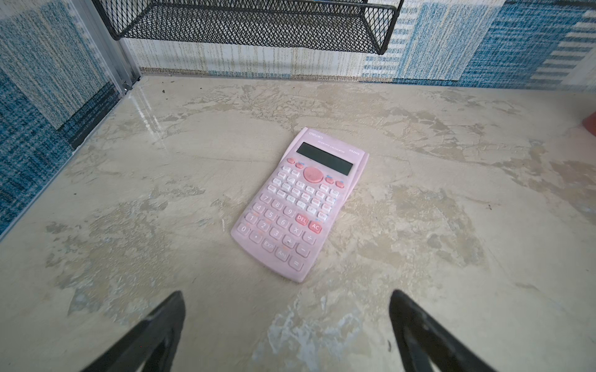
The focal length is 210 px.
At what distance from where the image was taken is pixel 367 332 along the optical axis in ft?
0.478

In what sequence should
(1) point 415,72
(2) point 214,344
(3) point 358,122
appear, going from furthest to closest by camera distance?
1. (1) point 415,72
2. (3) point 358,122
3. (2) point 214,344

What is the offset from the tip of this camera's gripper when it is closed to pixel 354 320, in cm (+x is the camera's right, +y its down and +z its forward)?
(4.8, 4.4, 5.4)

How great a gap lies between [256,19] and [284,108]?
119mm

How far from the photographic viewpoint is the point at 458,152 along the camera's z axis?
0.875 feet

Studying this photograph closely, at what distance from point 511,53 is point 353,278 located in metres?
0.488

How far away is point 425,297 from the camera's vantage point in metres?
0.162

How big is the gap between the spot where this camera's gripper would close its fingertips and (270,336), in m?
0.067

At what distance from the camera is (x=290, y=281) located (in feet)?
0.535

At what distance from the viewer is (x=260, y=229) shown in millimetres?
179

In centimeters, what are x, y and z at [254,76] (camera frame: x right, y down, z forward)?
(-6.1, -17.8, 38.1)

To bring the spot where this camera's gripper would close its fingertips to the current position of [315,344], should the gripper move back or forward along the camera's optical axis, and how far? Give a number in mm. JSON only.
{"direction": "forward", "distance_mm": 44}

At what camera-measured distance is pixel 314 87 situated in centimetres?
34.8

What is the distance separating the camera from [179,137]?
26.1cm

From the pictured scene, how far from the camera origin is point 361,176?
0.765ft

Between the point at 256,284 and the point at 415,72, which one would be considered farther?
the point at 415,72

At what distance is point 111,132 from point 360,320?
0.333 meters

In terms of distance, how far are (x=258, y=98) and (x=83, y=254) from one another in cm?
26.2

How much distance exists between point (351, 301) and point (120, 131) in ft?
1.035

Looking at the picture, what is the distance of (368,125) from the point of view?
291 millimetres

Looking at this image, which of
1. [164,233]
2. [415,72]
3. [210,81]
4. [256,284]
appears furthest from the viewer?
[415,72]

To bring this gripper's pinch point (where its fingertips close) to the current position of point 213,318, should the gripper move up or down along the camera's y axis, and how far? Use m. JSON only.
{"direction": "down", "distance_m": 0.040}

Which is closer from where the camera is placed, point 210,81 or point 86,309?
point 86,309

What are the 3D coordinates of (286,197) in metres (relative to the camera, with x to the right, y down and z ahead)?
(-0.002, 0.015, 0.199)

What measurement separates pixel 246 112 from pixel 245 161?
9.0 centimetres

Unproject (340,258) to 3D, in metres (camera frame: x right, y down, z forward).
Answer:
(0.044, 0.062, 0.176)

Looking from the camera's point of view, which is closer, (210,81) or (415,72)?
(210,81)
